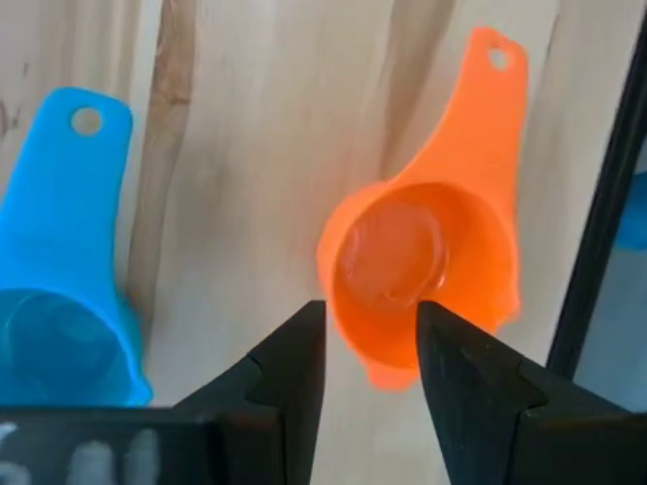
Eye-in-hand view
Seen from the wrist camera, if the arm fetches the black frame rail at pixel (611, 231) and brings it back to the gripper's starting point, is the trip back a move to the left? yes
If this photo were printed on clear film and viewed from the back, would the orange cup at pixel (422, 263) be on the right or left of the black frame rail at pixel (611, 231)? right
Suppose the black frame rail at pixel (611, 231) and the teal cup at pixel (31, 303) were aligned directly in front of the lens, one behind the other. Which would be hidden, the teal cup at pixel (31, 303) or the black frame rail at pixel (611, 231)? the black frame rail
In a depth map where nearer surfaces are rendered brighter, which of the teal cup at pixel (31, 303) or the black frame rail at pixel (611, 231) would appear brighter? the teal cup
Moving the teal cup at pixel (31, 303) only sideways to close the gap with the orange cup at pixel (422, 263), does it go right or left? right
